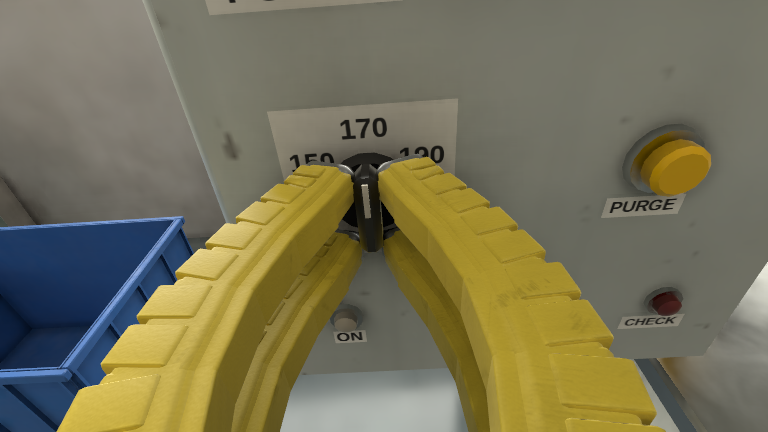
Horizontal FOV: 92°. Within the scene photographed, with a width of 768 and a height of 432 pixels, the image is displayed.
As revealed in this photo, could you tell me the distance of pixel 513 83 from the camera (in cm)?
13.5

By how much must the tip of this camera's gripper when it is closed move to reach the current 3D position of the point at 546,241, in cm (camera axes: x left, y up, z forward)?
(-8.3, -1.3, 3.1)

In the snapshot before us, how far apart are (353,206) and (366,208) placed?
0.021m

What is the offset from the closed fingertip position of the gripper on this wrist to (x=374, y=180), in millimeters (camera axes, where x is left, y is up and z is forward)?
(-2, 12, -14)

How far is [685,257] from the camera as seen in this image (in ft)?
0.604

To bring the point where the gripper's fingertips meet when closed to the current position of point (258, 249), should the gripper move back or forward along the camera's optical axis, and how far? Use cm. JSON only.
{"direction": "back", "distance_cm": 5.0}

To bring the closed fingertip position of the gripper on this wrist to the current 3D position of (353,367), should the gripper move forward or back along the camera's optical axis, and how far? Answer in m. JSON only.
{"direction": "forward", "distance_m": 0.086}

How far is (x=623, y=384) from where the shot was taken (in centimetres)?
6.1

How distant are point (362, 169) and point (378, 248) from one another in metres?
0.032

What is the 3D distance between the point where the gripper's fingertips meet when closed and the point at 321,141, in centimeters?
3.4

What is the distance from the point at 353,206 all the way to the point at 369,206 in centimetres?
2.2

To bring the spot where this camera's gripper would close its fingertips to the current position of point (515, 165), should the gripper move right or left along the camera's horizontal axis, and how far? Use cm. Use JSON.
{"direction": "right", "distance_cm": 6.0}

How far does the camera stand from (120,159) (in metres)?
1.788

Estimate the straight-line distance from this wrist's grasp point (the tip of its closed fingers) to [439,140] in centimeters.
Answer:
4.0

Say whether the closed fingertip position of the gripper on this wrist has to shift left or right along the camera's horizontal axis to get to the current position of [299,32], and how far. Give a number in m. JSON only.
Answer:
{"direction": "left", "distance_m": 0.023}

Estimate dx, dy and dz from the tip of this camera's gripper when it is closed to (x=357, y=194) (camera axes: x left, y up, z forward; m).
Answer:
(0.004, 0.007, -0.014)

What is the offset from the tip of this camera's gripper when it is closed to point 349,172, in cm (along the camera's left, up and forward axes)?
(0.7, 1.4, -1.5)

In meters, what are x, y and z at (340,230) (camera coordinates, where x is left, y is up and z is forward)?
(0.018, -0.006, 0.151)

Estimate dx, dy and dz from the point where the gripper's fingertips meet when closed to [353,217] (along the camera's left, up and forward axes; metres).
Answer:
(0.007, -0.001, 0.011)

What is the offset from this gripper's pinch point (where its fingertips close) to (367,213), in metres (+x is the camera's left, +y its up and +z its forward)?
(0.000, 0.000, -0.012)
